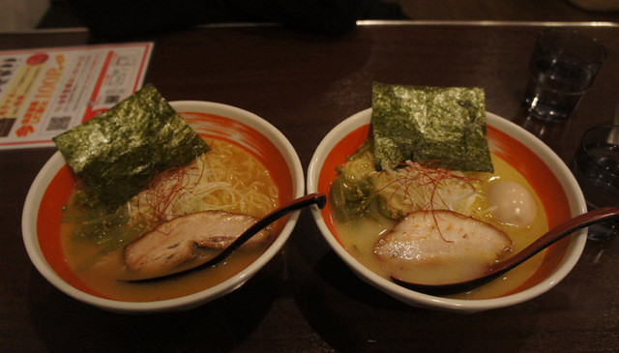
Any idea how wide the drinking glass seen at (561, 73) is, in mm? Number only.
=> 68
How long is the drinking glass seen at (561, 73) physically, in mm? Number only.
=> 100
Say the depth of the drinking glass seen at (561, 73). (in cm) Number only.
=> 46.0
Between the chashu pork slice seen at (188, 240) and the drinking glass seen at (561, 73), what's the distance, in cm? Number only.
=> 41.2
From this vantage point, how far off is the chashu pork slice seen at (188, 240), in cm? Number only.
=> 30.3
